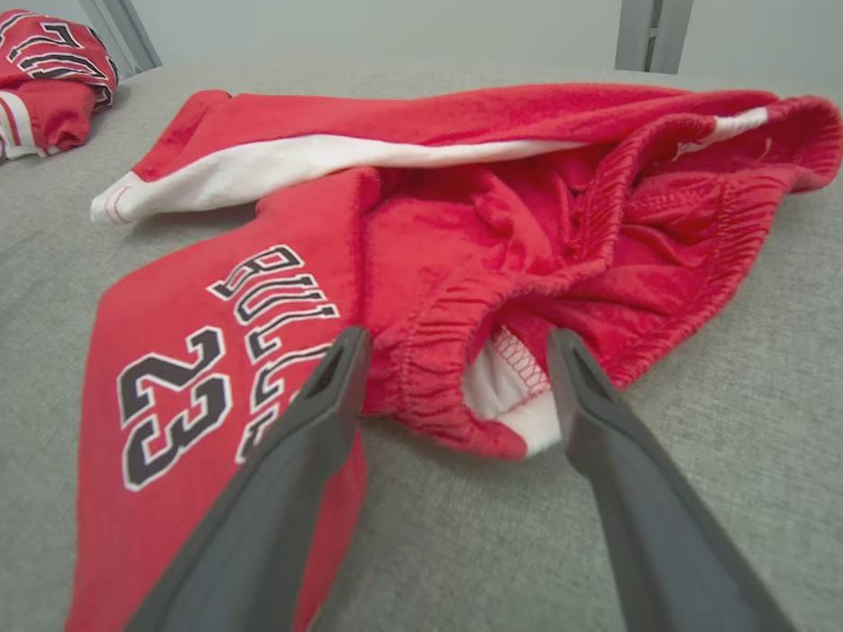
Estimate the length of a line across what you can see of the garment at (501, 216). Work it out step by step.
Actual span: about 24.1 cm
Endpoints: (84, 390), (782, 100)
Span in pixels = sqrt((782 - 84)^2 + (390 - 100)^2) = 756 px
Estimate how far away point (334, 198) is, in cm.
15.2
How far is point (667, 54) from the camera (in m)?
0.53
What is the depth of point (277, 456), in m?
0.07
